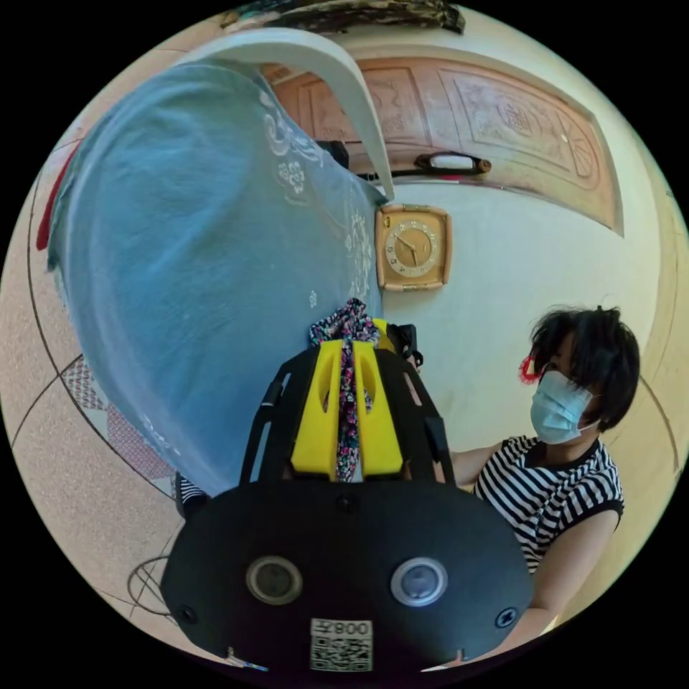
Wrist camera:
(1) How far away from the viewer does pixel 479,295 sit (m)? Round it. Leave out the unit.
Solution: 1.19
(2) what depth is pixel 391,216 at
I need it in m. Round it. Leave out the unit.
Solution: 0.94
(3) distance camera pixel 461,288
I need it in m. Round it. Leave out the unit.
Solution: 1.20
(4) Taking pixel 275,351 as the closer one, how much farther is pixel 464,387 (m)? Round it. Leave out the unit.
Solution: 1.38
